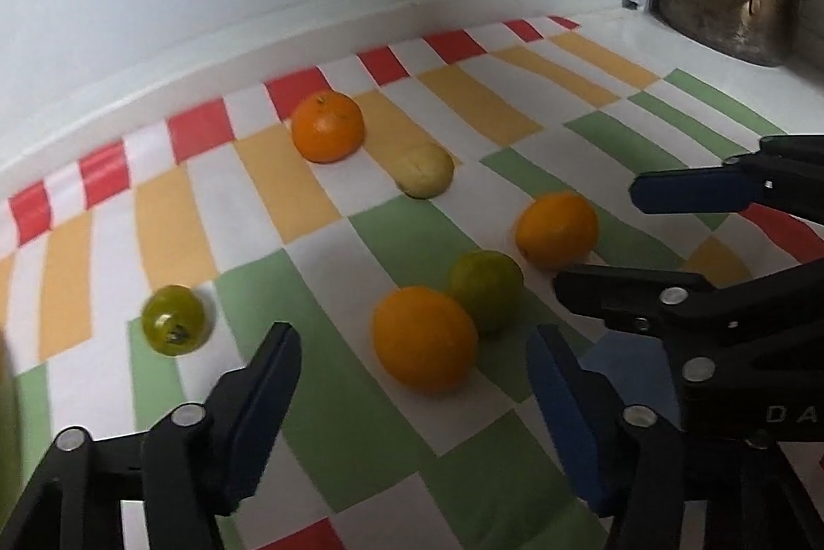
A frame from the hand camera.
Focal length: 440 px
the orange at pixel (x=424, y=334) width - 4 cm
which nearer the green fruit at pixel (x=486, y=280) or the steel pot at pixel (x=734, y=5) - The green fruit
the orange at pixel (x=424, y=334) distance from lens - 13 cm
